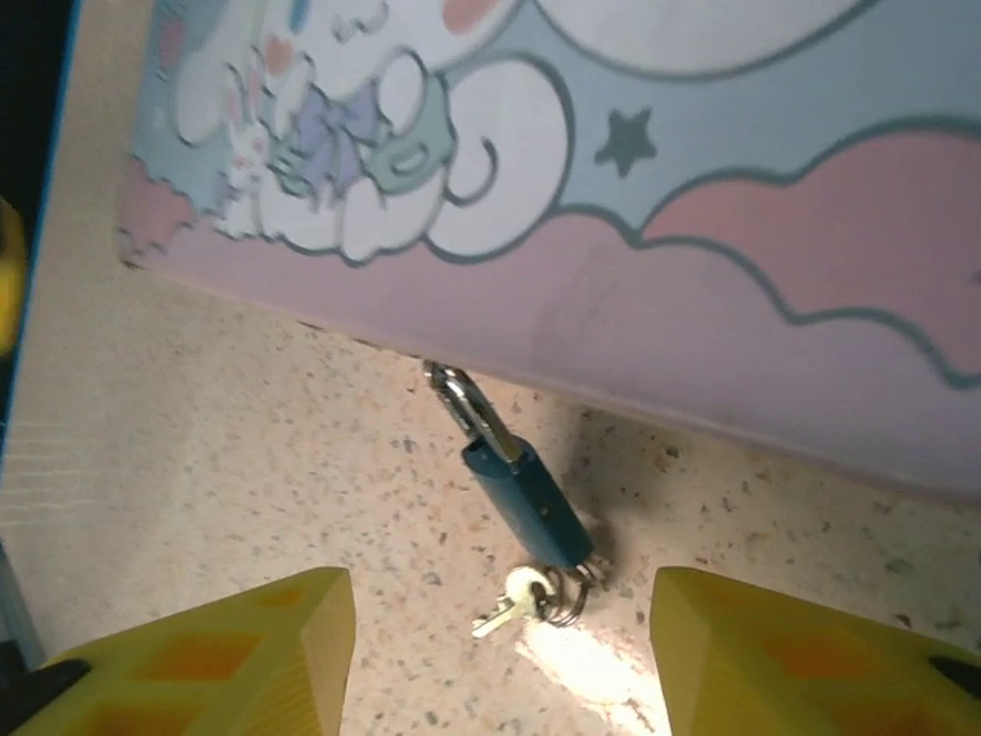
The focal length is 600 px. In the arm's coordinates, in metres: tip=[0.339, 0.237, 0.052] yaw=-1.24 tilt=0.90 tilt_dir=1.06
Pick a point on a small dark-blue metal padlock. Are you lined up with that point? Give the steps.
Small dark-blue metal padlock: pixel (524, 497)
Where the gripper would land if lowered straight down: (636, 563)
Gap right in the picture ≈ -0.007 m
Gap up in the picture ≈ 0.014 m
Picture right, in the arm's axes = (cos(yaw), sin(yaw)) = (cos(-1.24), sin(-1.24)) = (0.325, -0.946)
Picture up, in the arm's axes = (-sin(yaw), cos(yaw)) = (0.946, 0.325)
Move = gap right × picture right + gap up × picture up = -0.007 × (0.325, -0.946) + 0.014 × (0.946, 0.325) = (0.011, 0.011) m
Target = tip + move = (0.339, 0.237) + (0.011, 0.011) = (0.350, 0.248) m
Distance to move = √(0.011² + 0.011²) = 0.016 m
Lined up (within 0.02 m)? 0.016 < 0.02, so yes
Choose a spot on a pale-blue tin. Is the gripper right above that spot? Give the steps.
Pale-blue tin: pixel (690, 170)
Where the gripper would land if lowered straight down: (636, 563)
Gap right in the picture ≈ 0.047 m
Gap up in the picture ≈ 0.041 m
Picture right, in the arm's axes = (cos(yaw), sin(yaw)) = (cos(-1.24), sin(-1.24)) = (0.325, -0.946)
Picture up, in the arm's axes = (-sin(yaw), cos(yaw)) = (0.946, 0.325)
Move = gap right × picture right + gap up × picture up = 0.047 × (0.325, -0.946) + 0.041 × (0.946, 0.325) = (0.054, -0.031) m
Target = tip + move = (0.339, 0.237) + (0.054, -0.031) = (0.393, 0.206) m
Distance to move = √(0.054² + (-0.031)²) = 0.062 m
Lined up (within 0.02 m)? 0.062 ≥ 0.02, so no
